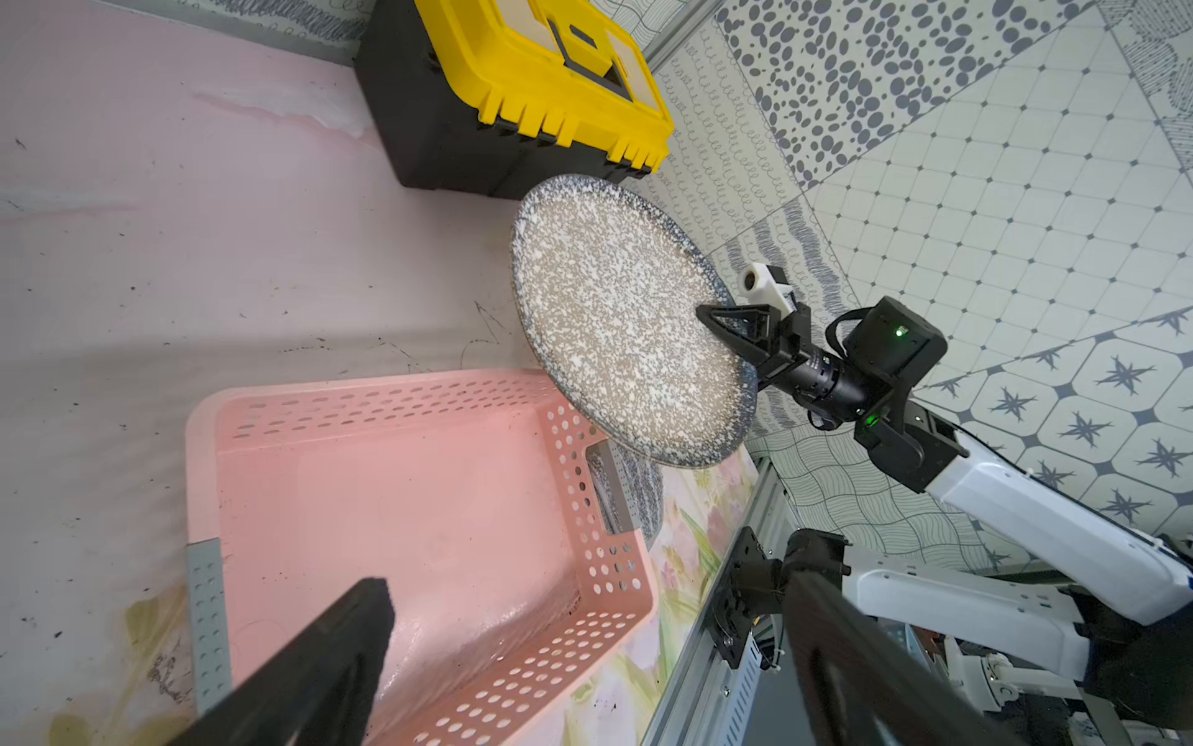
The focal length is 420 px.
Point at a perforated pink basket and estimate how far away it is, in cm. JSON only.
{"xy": [420, 480], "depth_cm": 33.5}
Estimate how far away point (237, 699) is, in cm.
6.3
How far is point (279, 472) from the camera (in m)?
0.27
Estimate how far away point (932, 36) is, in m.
0.56
